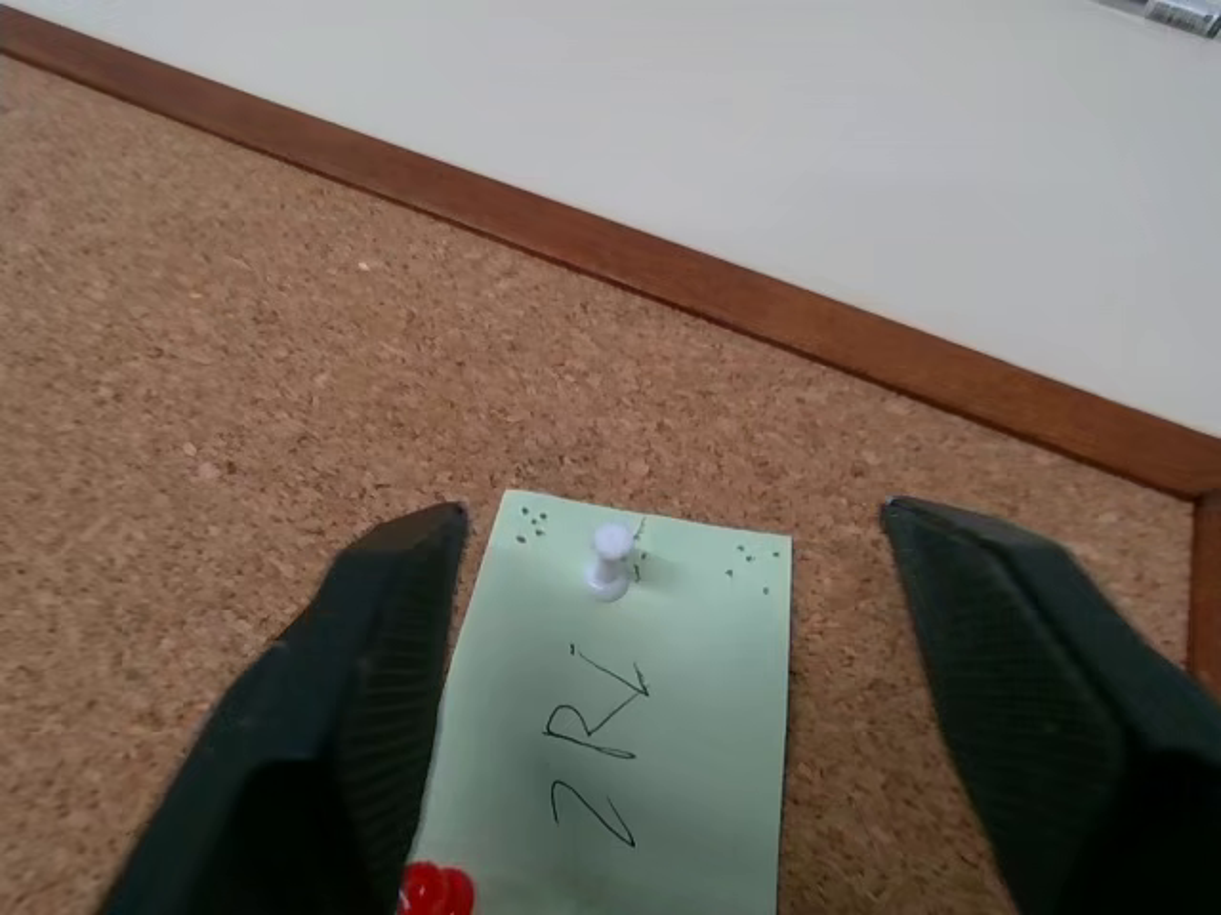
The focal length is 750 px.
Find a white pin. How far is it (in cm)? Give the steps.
Position in the image: (613, 538)
Edges: (605, 601), (612, 523)
Apparent size = √((612 − 605)² + (601 − 523)²) = 78 px
Actual size ≈ 1.3 cm
Distance from the camera = focal length × actual size ÷ apparent size = 750 × 1.3 ÷ 78 = 12.5 cm
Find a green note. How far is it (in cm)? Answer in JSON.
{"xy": [607, 776], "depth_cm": 10.5}
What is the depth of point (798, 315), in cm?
15.8
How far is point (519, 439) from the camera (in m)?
0.14
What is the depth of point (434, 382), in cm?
14.5
